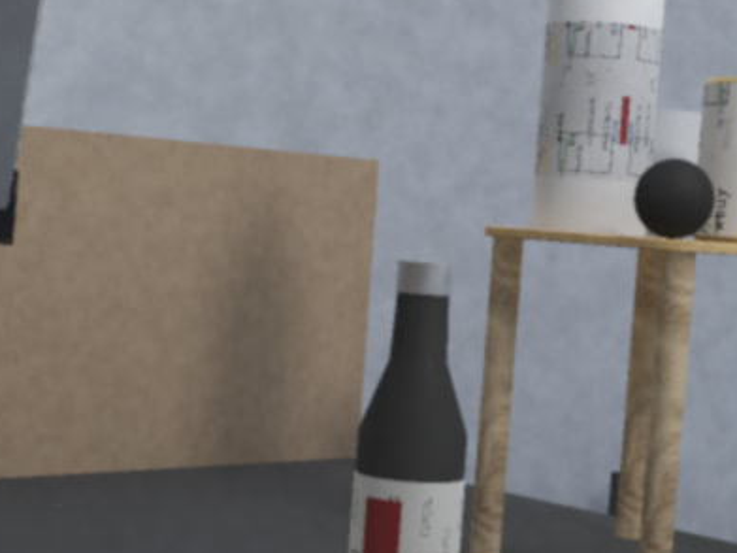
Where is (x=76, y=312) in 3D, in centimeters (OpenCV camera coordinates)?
(-26.2, 3.2, 162.2)

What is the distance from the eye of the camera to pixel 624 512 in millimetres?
1502

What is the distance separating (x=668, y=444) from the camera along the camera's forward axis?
1.253 metres

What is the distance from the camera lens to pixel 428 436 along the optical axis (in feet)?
3.128

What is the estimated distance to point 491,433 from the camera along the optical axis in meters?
1.358

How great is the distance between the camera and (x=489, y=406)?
53.47 inches

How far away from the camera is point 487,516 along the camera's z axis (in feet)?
4.461

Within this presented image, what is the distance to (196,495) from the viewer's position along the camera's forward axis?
1563 mm

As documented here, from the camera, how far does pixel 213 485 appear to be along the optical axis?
1.621 meters

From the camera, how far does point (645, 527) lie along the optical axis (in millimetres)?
1260

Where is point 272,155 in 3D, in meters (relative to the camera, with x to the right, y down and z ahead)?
(-0.094, -0.118, 1.765)

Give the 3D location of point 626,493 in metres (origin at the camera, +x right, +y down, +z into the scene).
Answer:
(0.215, 0.181, 1.501)
